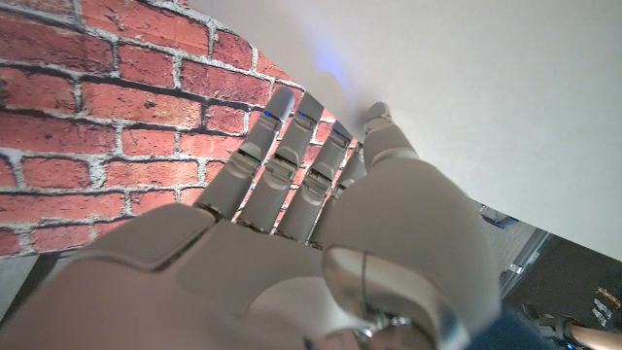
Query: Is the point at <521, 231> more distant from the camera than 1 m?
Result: yes
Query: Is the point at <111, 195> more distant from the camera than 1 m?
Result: no
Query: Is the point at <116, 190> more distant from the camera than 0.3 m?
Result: yes
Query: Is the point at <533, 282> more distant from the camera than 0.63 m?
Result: yes
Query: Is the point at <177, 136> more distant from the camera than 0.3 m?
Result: yes
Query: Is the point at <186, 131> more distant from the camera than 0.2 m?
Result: yes
